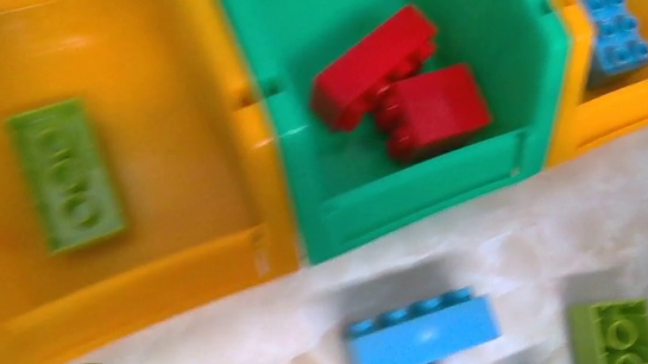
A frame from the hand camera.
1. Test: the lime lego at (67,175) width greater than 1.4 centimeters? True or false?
true
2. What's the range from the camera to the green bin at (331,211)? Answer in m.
0.185 meters
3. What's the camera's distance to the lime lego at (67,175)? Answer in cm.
20.5 centimeters
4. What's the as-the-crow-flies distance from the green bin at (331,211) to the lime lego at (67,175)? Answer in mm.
121 millimeters
